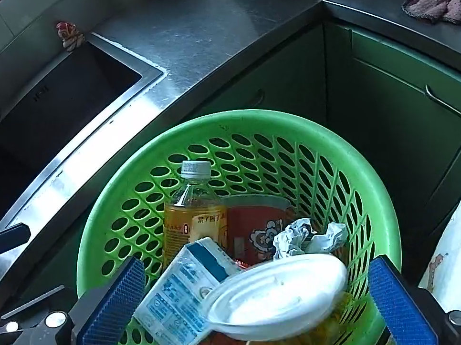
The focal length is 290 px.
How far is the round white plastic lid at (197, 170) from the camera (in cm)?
29.0
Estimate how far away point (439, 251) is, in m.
0.232
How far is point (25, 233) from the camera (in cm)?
18.5
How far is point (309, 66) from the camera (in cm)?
52.5
